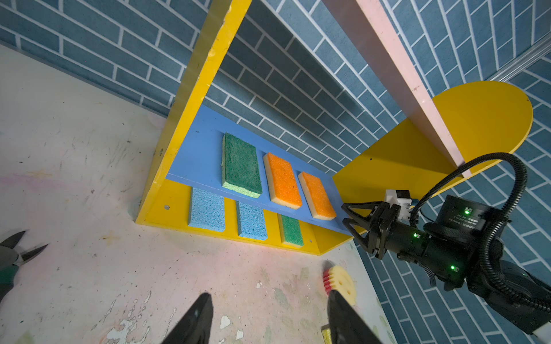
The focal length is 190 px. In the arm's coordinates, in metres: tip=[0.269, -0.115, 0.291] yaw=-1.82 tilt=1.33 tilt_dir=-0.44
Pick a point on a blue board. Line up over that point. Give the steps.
Blue board: pixel (196, 168)
Going straight down, the gripper lands: below the image
Offset right in the image ≈ -0.030 m
Offset up in the image ≈ 0.204 m
Image right, in the arm's axes = (cos(yaw), sin(yaw)) = (cos(-1.82), sin(-1.82)) = (-0.247, -0.969)
Image up, in the arm's axes = (-sin(yaw), cos(yaw)) = (0.969, -0.247)
Move = offset right × image right + offset up × image up = -0.030 × (-0.247, -0.969) + 0.204 × (0.969, -0.247) = (0.205, -0.021) m
Goal = tip + move = (0.269, -0.115) + (0.205, -0.021) = (0.474, -0.136) m
Length of the move = √(0.205² + (-0.021)²) = 0.206 m
Lined up before moving (within 0.02 m)? 0.206 ≥ 0.02, so no
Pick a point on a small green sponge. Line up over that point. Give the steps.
Small green sponge: pixel (240, 160)
Going straight down, the gripper lands: below the image
Offset right in the image ≈ 0.031 m
Offset up in the image ≈ 0.251 m
Image right, in the arm's axes = (cos(yaw), sin(yaw)) = (cos(-1.82), sin(-1.82)) = (-0.247, -0.969)
Image up, in the arm's axes = (-sin(yaw), cos(yaw)) = (0.969, -0.247)
Move = offset right × image right + offset up × image up = 0.031 × (-0.247, -0.969) + 0.251 × (0.969, -0.247) = (0.236, -0.092) m
Goal = tip + move = (0.269, -0.115) + (0.236, -0.092) = (0.505, -0.207) m
Length of the move = √(0.236² + (-0.092)²) = 0.253 m
Lined up before moving (within 0.02 m)? 0.253 ≥ 0.02, so no
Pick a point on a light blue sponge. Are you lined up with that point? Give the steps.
Light blue sponge: pixel (251, 225)
Going straight down, the gripper lands: below the image
Offset right in the image ≈ 0.151 m
Offset up in the image ≈ 0.247 m
Image right, in the arm's axes = (cos(yaw), sin(yaw)) = (cos(-1.82), sin(-1.82)) = (-0.247, -0.969)
Image up, in the arm's axes = (-sin(yaw), cos(yaw)) = (0.969, -0.247)
Move = offset right × image right + offset up × image up = 0.151 × (-0.247, -0.969) + 0.247 × (0.969, -0.247) = (0.202, -0.207) m
Goal = tip + move = (0.269, -0.115) + (0.202, -0.207) = (0.471, -0.322) m
Length of the move = √(0.202² + (-0.207)²) = 0.289 m
Lined up (within 0.02 m)? 0.289 ≥ 0.02, so no
